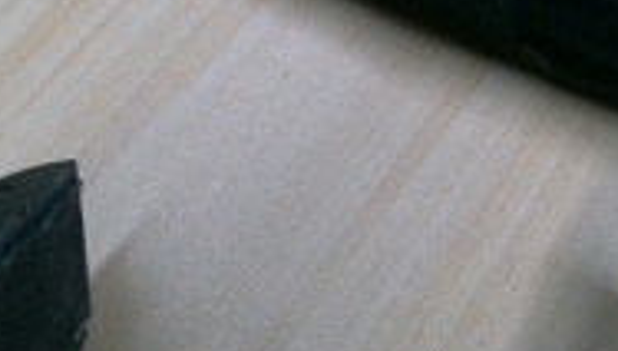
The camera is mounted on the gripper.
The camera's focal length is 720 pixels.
distance camera the spot at pixel (x=239, y=233)
A) 11.2cm B) 5.7cm
A
distance camera the spot at pixel (x=120, y=190)
A) 11.4cm B) 22.4cm
A
distance camera the spot at pixel (x=427, y=107)
A) 5.7cm B) 12.2cm
B
